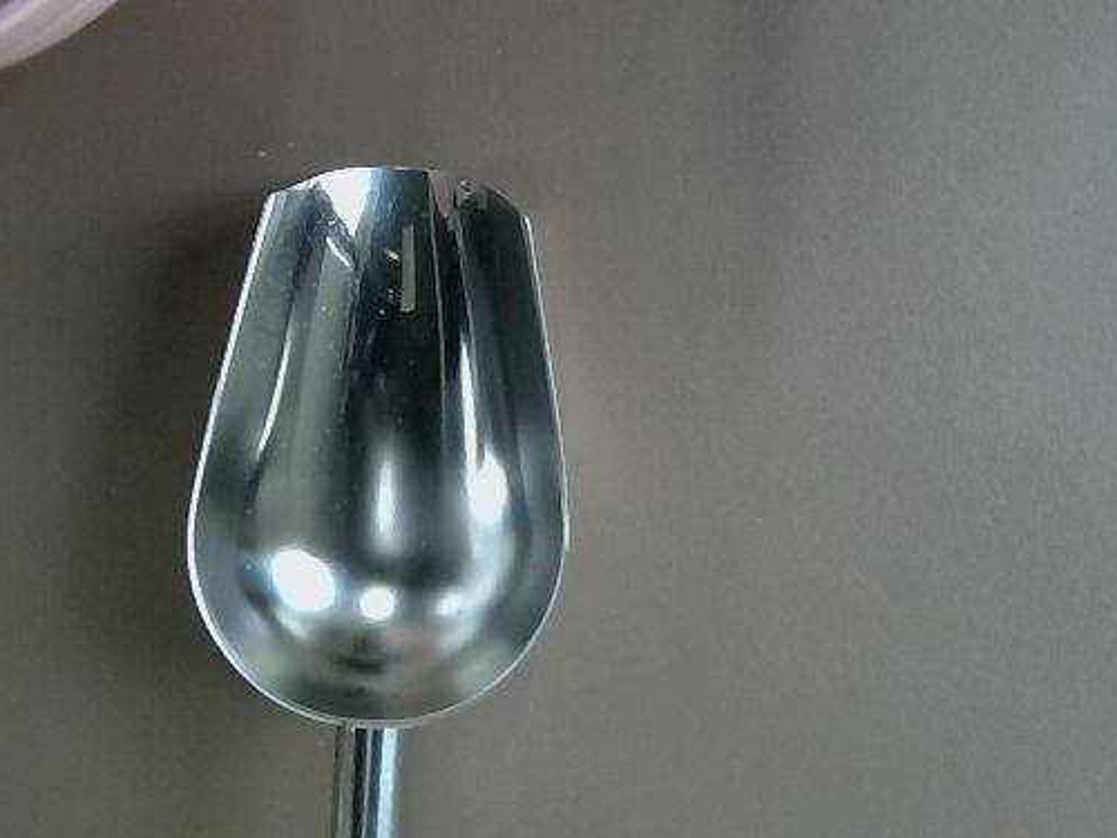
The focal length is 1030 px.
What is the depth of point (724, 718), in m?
0.315
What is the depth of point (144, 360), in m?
0.300
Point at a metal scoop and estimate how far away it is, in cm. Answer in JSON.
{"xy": [380, 477], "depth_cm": 28.3}
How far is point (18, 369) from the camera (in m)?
0.301
